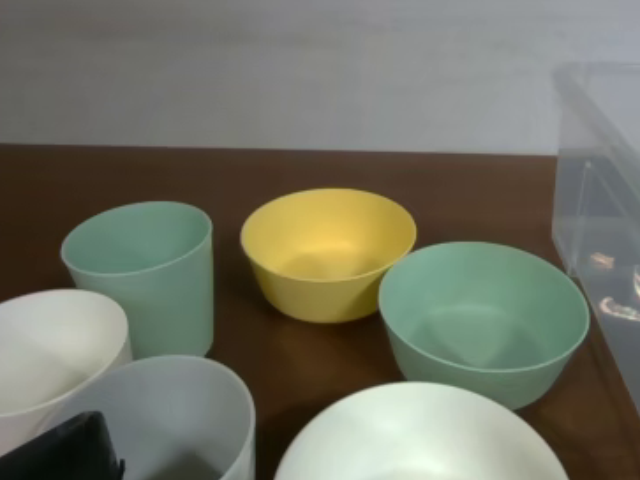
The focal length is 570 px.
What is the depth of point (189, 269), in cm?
31.3
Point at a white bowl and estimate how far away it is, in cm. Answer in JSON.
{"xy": [418, 473], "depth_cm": 27.4}
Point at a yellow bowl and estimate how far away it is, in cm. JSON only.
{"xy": [325, 237], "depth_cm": 44.6}
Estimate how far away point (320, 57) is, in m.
0.577
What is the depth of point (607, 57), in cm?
57.2
